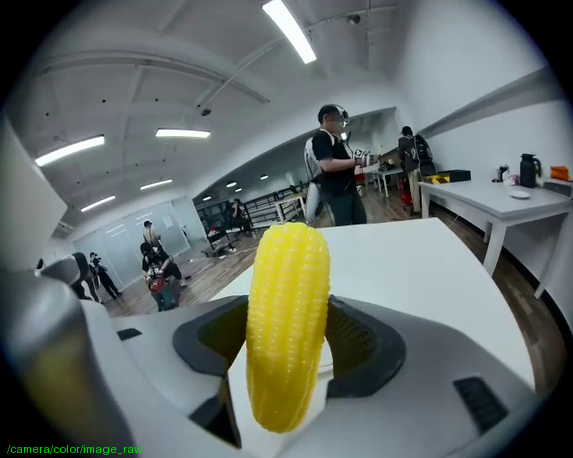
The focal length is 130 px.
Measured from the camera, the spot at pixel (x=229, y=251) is 324 cm away.
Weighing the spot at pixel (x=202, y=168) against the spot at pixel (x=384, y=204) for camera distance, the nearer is the spot at pixel (x=384, y=204).
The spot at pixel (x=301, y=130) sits 285 cm from the camera.
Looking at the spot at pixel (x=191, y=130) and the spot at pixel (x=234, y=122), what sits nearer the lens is the spot at pixel (x=191, y=130).
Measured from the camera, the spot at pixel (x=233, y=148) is 374 cm away.
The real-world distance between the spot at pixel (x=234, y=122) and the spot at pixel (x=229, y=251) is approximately 376 cm.
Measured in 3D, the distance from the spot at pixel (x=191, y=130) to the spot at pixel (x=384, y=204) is 470 cm.
